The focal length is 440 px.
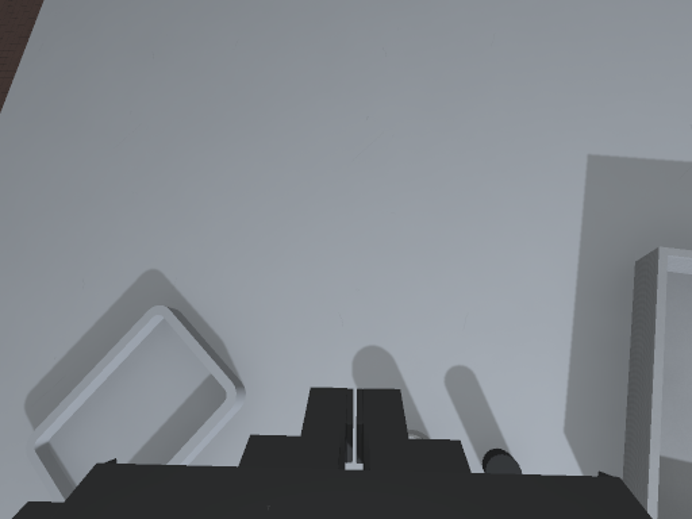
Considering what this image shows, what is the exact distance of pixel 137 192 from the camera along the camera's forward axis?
0.344 metres

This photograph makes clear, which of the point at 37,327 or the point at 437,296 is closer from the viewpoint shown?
the point at 437,296

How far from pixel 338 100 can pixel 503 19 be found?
130mm

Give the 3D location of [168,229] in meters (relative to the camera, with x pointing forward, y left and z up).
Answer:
(0.329, 0.132, 0.023)

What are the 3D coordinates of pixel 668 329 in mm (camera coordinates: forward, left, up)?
(240, -175, -38)

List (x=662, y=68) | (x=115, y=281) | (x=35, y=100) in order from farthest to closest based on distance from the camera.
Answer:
(x=35, y=100) → (x=115, y=281) → (x=662, y=68)

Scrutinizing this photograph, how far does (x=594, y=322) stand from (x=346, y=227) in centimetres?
15.9

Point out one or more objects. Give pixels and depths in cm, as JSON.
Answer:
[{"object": "tray", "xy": [138, 404], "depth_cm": 29.4}, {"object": "cap", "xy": [500, 462], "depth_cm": 22.3}]

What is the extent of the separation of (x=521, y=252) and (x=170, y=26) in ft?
1.127

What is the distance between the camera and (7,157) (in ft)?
1.257

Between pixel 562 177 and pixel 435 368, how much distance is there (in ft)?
0.467

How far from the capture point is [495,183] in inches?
11.23

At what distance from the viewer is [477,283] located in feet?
0.889

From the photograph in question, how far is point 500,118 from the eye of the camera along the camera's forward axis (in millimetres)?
296

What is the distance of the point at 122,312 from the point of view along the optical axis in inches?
12.53

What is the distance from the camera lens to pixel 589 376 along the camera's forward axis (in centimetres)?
24.5

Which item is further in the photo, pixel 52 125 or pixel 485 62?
pixel 52 125

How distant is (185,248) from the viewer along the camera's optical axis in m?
0.321
